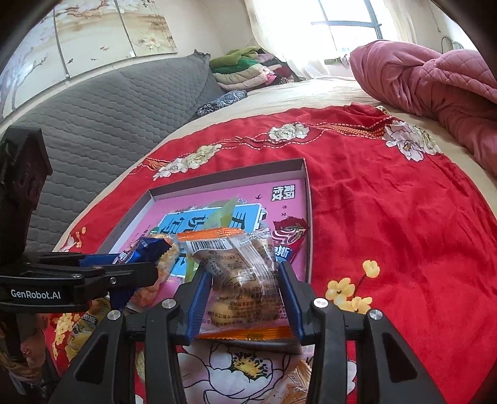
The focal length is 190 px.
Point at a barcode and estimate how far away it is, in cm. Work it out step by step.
Position in the image: (221, 243)
Opposite edges: (188, 247), (230, 244)
Span in the image = √((230 − 188)² + (247 − 244)²) = 42 px
Actual span ≈ 2.7 cm
Depth = focal length × actual span / span in the image = 190 × 2.7 / 42 = 12.2 cm
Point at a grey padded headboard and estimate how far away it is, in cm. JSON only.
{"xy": [102, 124], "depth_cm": 61.7}
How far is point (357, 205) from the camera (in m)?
0.174
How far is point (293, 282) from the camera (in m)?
0.094
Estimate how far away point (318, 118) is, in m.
0.399
